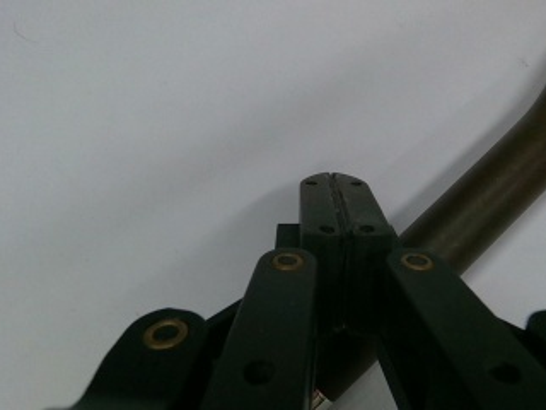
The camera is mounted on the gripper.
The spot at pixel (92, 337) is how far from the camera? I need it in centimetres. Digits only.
11.5
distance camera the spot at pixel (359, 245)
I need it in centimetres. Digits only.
7.7
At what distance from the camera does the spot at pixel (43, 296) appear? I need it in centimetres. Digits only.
12.1
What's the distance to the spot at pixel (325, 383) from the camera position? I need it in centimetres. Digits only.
8.7
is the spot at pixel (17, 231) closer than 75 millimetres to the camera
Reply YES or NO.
NO.
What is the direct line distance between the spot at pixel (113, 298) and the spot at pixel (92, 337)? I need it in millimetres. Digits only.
13
